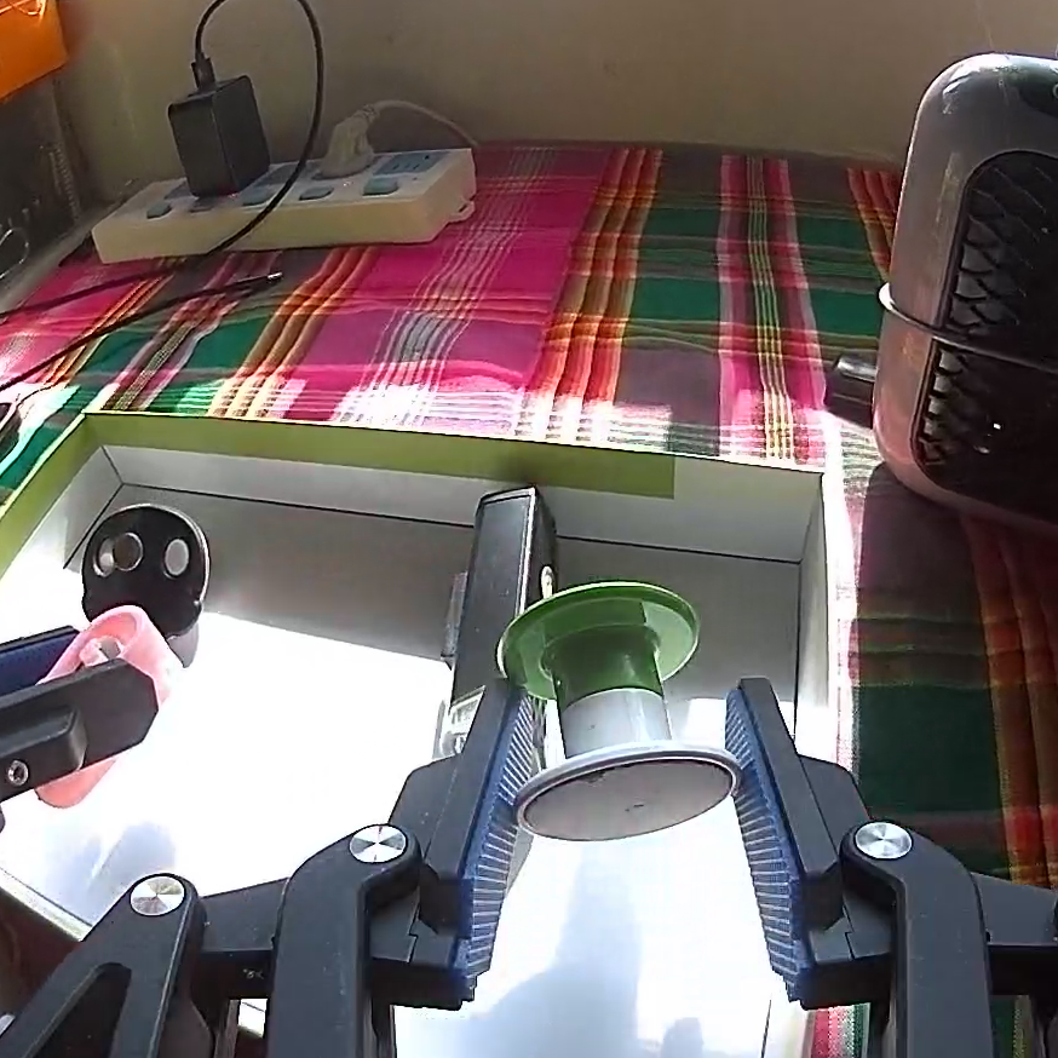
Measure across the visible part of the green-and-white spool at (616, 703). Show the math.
True size ≈ 3.9 cm
Edge pixels: (604, 582), (631, 835)
Apparent size = √((631 − 604)² + (835 − 582)²) = 254 px
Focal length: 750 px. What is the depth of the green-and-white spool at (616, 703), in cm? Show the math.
Distance from the camera = focal length × true size / apparent size = 750 × 3.9 / 254 = 11.5 cm
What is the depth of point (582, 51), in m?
0.396
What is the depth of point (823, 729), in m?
0.138
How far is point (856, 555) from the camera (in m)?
0.205
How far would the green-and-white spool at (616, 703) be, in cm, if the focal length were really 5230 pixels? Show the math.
Distance from the camera = focal length × true size / apparent size = 5230 × 3.9 / 254 = 80.3 cm
